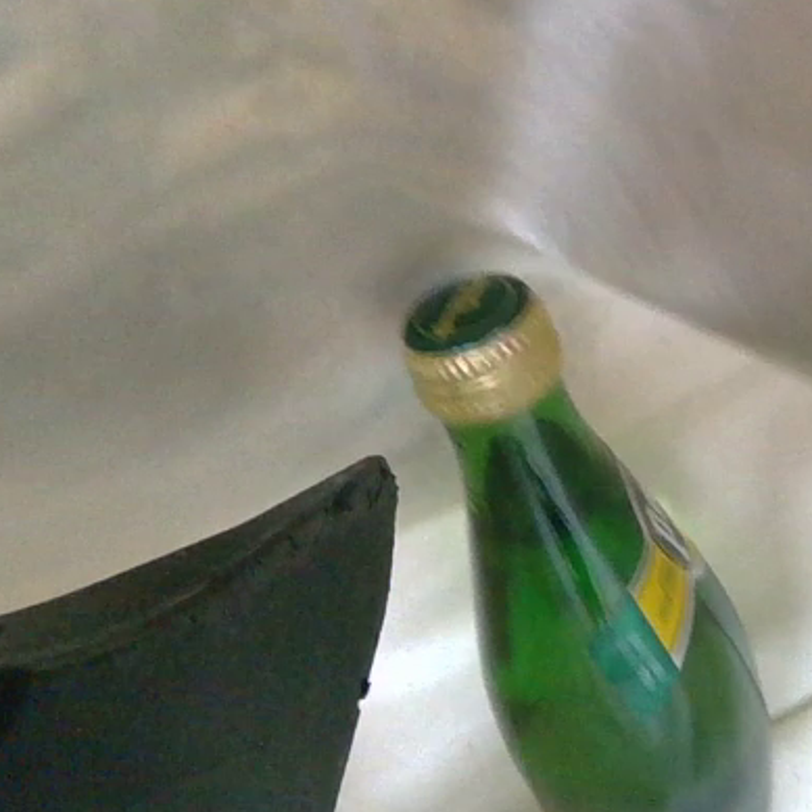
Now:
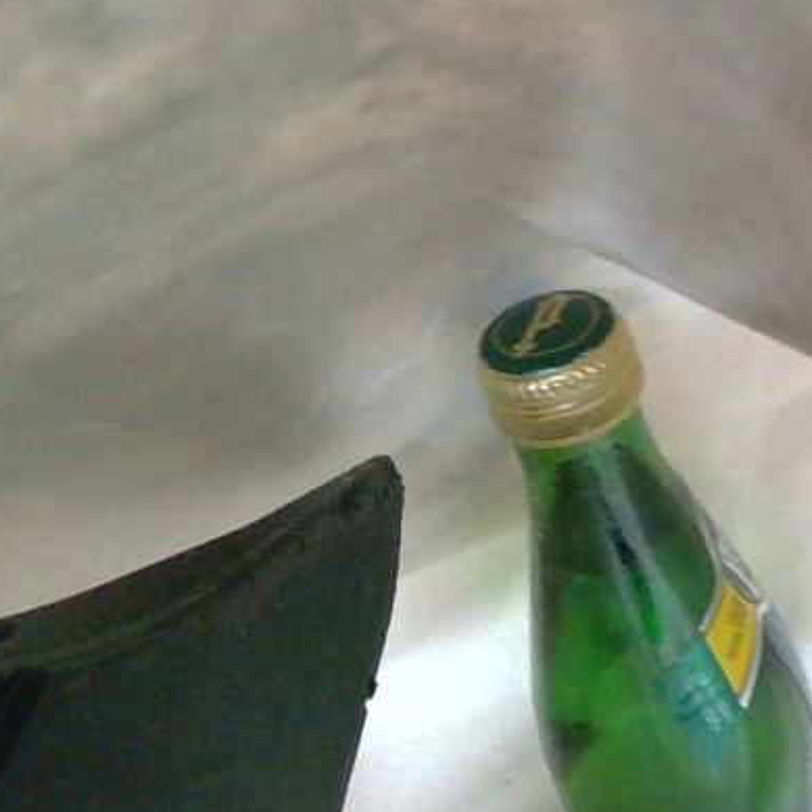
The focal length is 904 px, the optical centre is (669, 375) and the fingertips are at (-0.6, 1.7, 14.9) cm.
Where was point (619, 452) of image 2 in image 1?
[544, 427]
